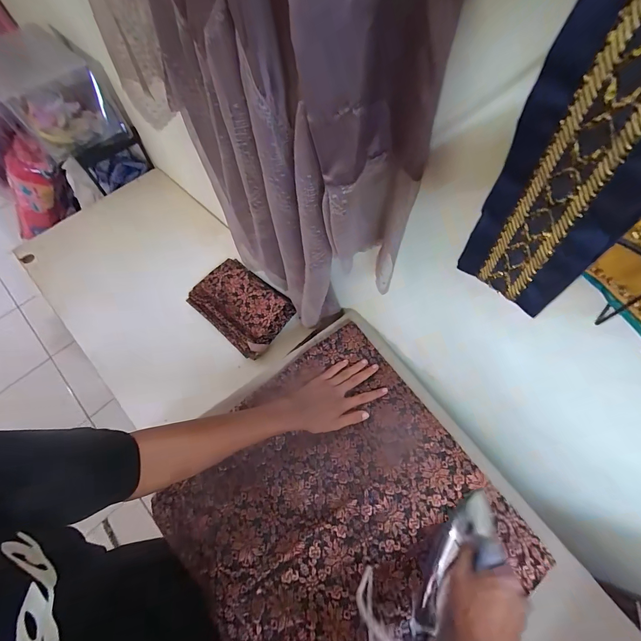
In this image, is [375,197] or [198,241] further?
[198,241]

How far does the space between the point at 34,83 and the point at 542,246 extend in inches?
58.70

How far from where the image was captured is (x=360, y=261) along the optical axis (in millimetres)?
571

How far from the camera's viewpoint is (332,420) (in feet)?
1.833

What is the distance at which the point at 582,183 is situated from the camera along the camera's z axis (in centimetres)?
12.2

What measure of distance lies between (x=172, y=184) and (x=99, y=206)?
26.0cm

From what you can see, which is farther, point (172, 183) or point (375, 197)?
point (172, 183)

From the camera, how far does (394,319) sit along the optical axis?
67.1cm

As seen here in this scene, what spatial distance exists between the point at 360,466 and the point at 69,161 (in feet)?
4.352

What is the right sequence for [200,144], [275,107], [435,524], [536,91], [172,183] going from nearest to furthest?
1. [536,91]
2. [275,107]
3. [435,524]
4. [200,144]
5. [172,183]

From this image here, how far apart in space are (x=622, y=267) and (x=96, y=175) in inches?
60.20

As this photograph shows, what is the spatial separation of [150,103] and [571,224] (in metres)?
0.725

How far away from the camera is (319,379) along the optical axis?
0.627 meters

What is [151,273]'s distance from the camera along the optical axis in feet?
4.275

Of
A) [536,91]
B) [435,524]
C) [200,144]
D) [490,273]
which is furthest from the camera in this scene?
[200,144]

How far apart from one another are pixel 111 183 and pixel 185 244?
0.369 metres

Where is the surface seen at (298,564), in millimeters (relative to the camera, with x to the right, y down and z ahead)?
(-34, 367, 491)

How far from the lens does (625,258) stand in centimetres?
16.0

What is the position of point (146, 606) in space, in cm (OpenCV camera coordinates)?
(-22.7, 37.3, 42.6)

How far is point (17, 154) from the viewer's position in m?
1.689

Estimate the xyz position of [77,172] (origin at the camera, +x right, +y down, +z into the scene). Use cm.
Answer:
(-85.7, -52.3, 115.3)

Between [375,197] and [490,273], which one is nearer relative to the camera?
[490,273]

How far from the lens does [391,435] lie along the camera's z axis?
581 millimetres
